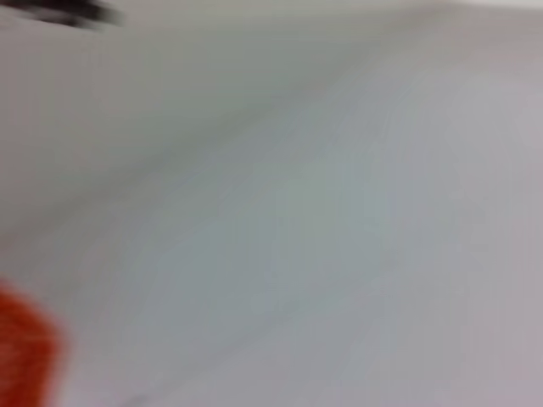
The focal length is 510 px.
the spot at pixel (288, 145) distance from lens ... 55.5 centimeters.
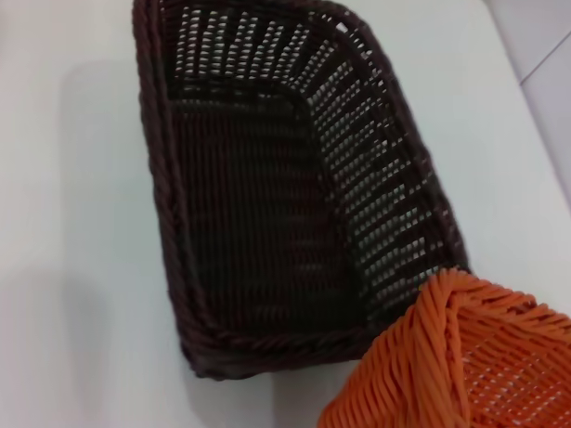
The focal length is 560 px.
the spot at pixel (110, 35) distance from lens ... 48.2 centimeters.
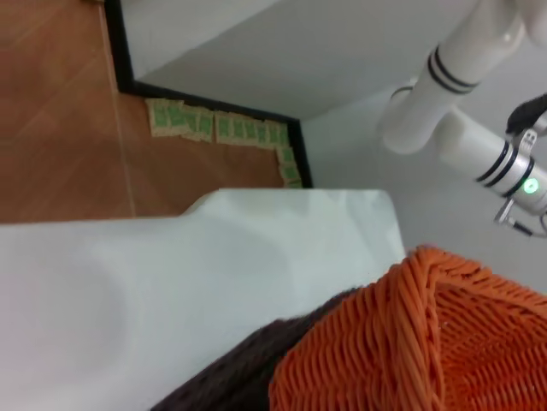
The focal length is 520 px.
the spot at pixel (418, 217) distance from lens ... 153.5 centimeters.
